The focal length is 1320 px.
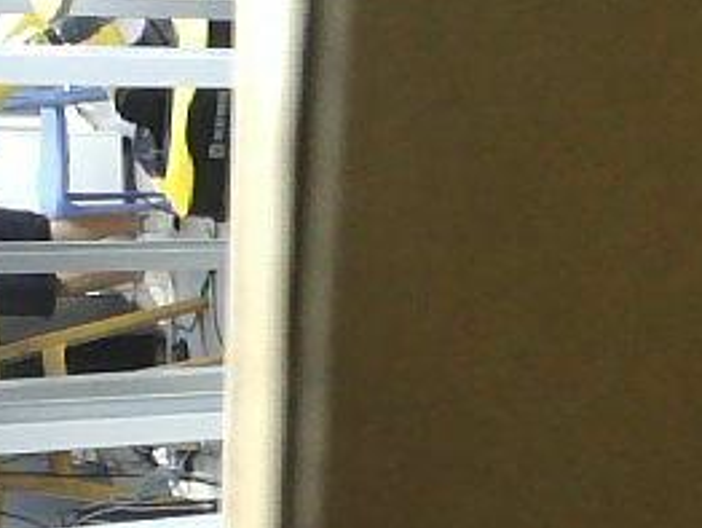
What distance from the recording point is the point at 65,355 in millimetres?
3629

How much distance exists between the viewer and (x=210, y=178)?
3646 mm

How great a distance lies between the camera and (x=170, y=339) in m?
3.801

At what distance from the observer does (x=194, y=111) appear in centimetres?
357.2

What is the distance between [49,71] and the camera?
6.122ft

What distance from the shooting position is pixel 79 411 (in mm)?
2204

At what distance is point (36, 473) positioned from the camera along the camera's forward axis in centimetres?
346.0

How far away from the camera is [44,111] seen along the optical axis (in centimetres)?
430.7
